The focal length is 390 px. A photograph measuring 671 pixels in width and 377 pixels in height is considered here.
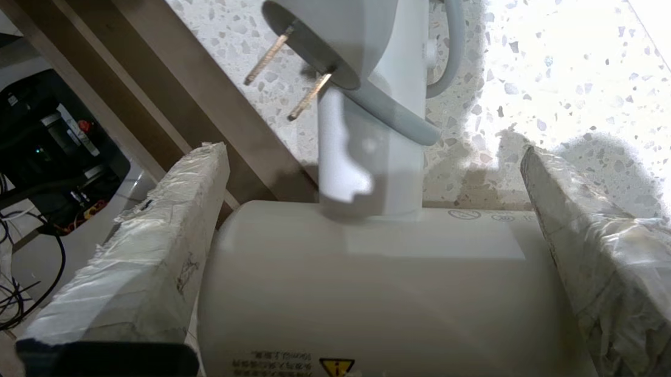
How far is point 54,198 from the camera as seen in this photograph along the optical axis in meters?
1.06

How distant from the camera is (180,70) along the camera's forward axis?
0.72m

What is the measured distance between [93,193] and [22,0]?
1.806ft

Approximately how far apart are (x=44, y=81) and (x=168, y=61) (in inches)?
13.01

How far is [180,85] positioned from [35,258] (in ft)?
2.02

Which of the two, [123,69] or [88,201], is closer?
[123,69]

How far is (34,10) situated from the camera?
1.949 ft

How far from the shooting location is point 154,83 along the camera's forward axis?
70.8 centimetres

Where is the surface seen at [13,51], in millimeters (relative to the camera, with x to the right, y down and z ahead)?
(-664, -284, 806)

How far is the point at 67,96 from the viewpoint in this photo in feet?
2.70

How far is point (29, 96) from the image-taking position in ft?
2.84

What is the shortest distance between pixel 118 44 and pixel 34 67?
0.25m

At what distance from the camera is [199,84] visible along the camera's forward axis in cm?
71.9

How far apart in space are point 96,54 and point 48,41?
0.225 feet

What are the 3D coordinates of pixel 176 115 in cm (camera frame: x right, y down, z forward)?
(-28.8, -13.4, 70.8)

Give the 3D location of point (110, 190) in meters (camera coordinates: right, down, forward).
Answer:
(-0.560, 0.005, 0.978)

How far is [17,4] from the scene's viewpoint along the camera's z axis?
57.7 cm

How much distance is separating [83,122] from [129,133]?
31.4 centimetres

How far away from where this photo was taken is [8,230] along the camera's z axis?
123.8cm

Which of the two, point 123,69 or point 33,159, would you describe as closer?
point 123,69
